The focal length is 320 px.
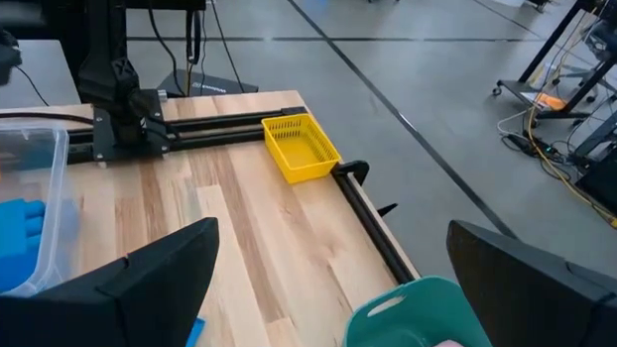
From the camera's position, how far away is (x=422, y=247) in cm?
167.4

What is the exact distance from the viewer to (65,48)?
80.9 centimetres

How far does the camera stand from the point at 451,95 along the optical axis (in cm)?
290.1

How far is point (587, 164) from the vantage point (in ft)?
7.823

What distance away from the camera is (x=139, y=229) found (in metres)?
0.503

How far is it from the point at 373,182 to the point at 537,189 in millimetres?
1206

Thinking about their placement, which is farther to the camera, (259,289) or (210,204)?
(210,204)

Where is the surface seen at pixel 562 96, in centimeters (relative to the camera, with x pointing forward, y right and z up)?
(296.5, 232.9, 70.3)

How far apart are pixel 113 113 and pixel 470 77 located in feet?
11.291

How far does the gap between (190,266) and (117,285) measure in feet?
0.083

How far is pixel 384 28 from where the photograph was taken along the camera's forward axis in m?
3.746

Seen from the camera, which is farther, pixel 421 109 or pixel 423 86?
pixel 423 86

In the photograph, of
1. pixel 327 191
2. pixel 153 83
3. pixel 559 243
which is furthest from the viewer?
pixel 153 83

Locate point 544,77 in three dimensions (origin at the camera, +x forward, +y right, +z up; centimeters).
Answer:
(309.5, 225.1, 91.4)

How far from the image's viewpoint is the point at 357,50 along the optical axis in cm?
320.1

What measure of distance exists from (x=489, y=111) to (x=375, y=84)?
41.05 inches

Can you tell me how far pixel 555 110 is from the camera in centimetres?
275.2

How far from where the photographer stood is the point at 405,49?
11.295 ft

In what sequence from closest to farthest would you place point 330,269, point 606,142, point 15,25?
point 330,269, point 15,25, point 606,142

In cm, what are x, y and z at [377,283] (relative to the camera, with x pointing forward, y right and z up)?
(52.0, 11.1, -17.7)

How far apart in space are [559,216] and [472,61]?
2107 millimetres

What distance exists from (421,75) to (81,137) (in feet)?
9.886

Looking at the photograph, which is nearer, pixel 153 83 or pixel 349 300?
pixel 349 300
